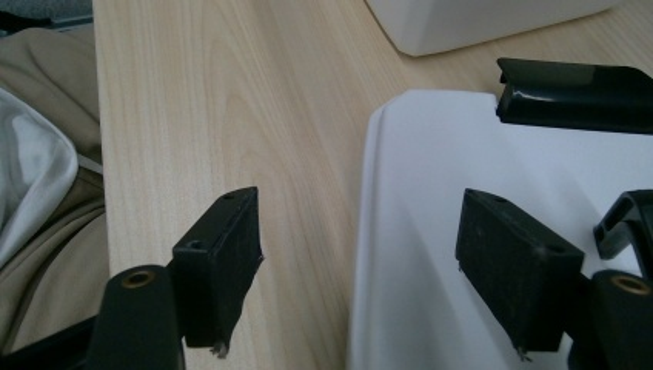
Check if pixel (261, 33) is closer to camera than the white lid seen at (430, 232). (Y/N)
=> N
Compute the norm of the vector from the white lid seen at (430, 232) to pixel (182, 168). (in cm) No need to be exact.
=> 12 centimeters
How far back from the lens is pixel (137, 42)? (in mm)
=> 204 millimeters
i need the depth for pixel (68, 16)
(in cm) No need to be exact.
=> 106 centimeters
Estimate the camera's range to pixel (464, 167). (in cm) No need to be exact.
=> 14 centimeters
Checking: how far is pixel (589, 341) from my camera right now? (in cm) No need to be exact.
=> 6 centimeters
